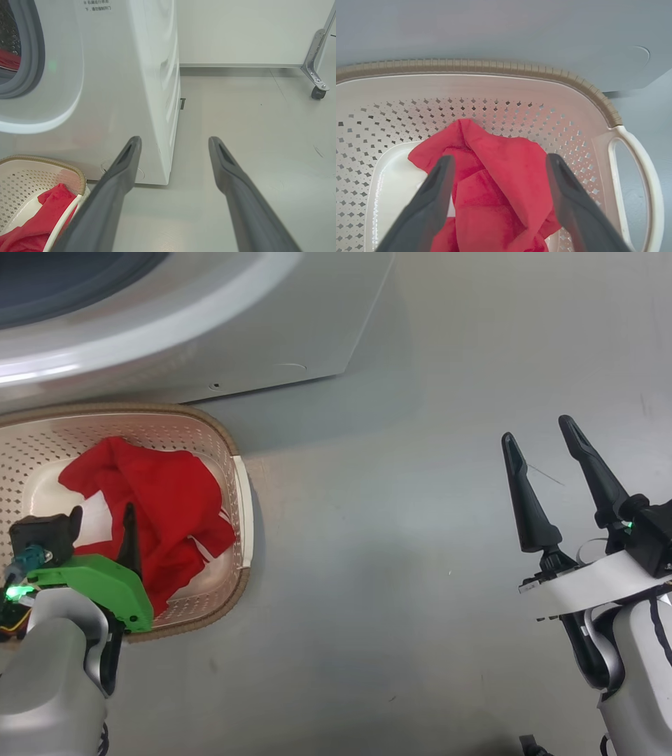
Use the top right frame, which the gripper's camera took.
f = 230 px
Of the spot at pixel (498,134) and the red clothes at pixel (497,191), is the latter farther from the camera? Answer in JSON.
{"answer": false}
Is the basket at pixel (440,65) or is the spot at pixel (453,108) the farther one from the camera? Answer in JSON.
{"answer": "spot at pixel (453,108)"}
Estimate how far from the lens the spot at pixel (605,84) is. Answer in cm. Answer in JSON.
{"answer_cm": 30.7}
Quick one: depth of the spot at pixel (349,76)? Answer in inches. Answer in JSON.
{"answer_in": 6.9}
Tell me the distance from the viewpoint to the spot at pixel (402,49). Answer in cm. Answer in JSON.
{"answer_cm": 17.1}
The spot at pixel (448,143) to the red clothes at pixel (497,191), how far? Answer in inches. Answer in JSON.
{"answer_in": 2.8}
